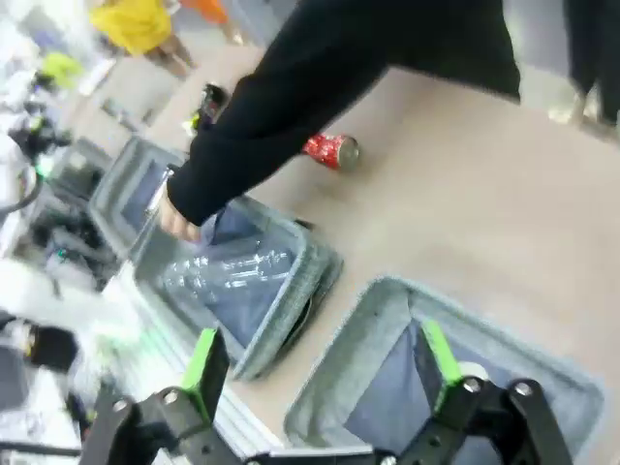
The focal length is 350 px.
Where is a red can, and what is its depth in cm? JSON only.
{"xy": [332, 152], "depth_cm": 50.3}
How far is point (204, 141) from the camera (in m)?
0.406
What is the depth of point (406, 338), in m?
0.397
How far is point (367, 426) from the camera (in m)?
0.377
